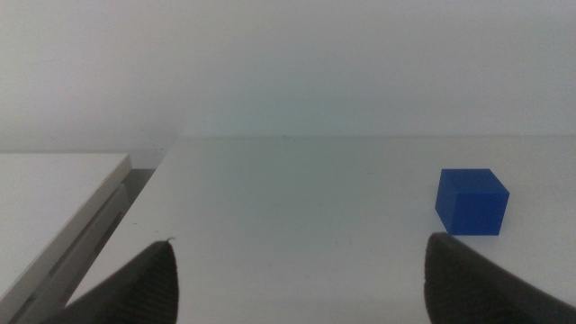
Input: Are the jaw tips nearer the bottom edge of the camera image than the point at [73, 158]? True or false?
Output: true
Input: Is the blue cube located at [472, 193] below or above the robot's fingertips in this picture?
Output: above
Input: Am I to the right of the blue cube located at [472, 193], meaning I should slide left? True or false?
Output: false
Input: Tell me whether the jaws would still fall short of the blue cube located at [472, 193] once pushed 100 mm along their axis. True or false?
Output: true
